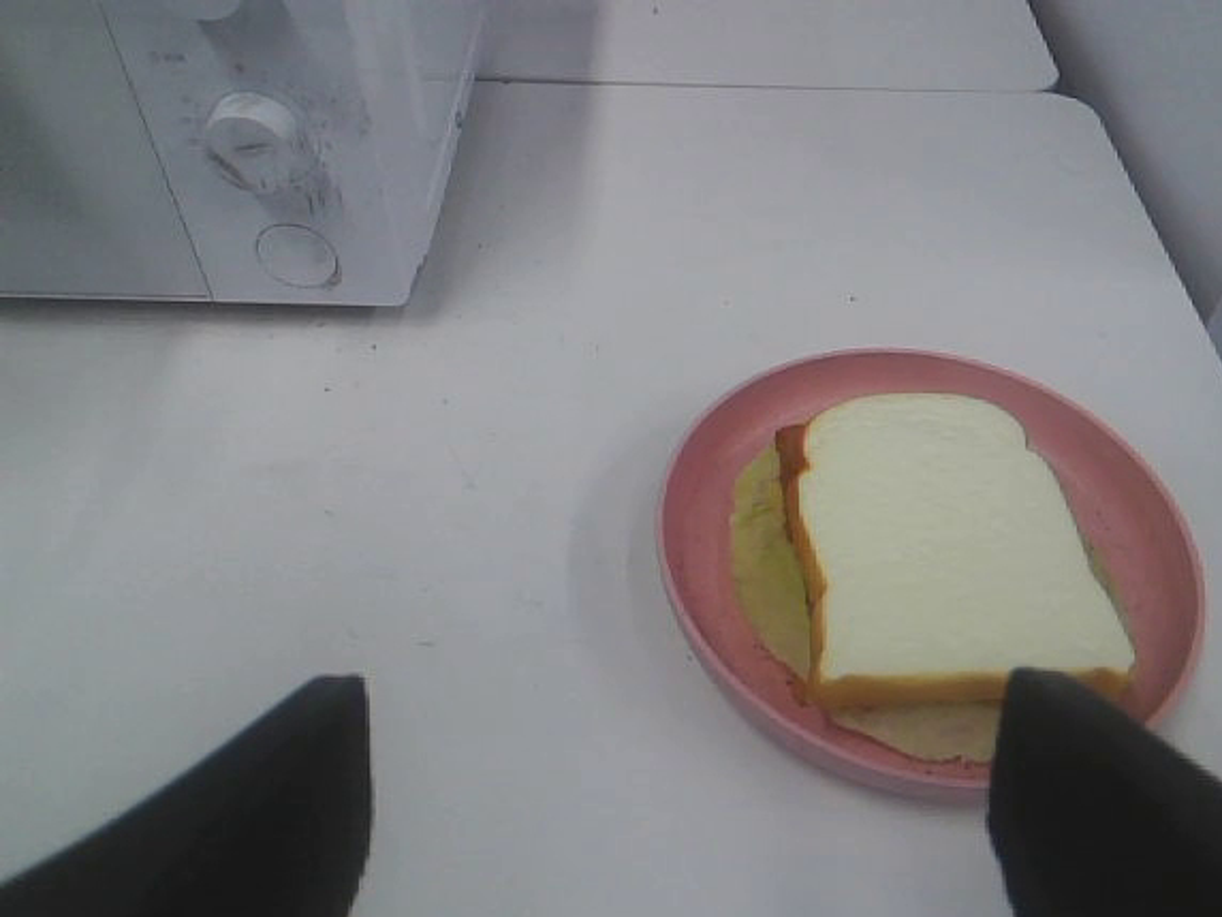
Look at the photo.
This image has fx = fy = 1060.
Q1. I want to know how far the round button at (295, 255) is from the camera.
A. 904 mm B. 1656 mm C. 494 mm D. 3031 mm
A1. C.

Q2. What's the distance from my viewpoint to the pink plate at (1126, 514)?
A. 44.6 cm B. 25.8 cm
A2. A.

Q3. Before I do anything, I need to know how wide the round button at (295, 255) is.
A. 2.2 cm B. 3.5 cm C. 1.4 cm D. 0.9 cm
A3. B.

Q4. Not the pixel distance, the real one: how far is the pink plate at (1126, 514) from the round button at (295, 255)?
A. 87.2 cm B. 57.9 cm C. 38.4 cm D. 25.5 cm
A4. C.

